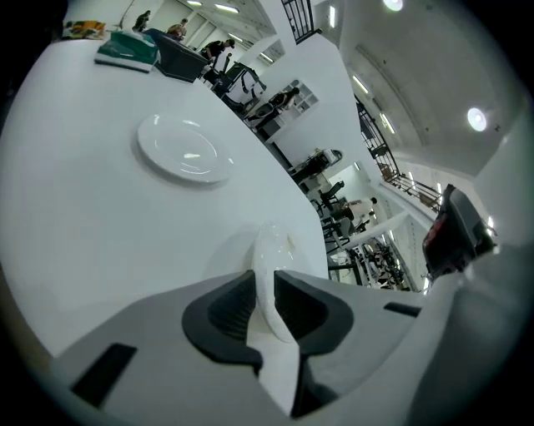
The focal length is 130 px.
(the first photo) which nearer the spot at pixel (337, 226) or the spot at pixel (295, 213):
The spot at pixel (295, 213).
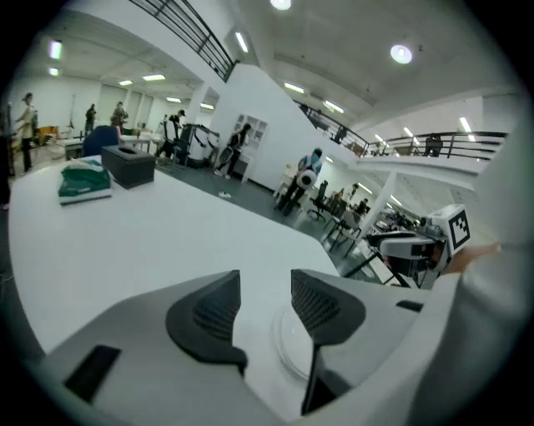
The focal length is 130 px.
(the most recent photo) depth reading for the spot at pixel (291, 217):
9.9 feet.
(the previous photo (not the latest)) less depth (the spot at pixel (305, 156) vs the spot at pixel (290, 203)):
The spot at pixel (290, 203).
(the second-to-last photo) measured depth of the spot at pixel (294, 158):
12.4 feet.
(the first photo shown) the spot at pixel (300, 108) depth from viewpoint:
9.5 feet.
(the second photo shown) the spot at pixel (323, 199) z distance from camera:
12.7 feet.
